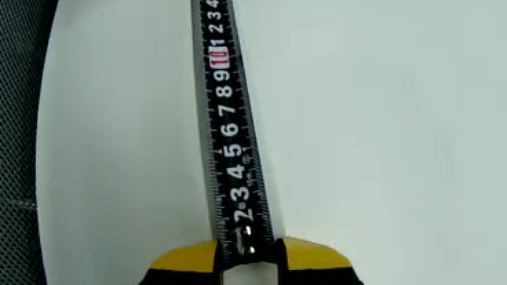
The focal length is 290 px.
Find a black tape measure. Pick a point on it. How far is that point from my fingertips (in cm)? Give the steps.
Where the fingertips would meet: pixel (261, 236), depth: about 12.5 cm
Black tape measure: pixel (234, 172), depth: about 12.4 cm
Ahead = object depth - fingertip depth = 12.4 - 12.5 = -0.1 cm
Right of the fingertips: about -1.2 cm
Down from the fingertips: about -3.2 cm
Total distance = sqrt(ahead^2 + right^2 + down^2) = sqrt((-0.1)^2 + (-1.2)^2 + (-3.2)^2) = 3.4 cm
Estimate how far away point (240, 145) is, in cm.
13.0
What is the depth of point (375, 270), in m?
0.118
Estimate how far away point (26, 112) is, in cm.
16.4
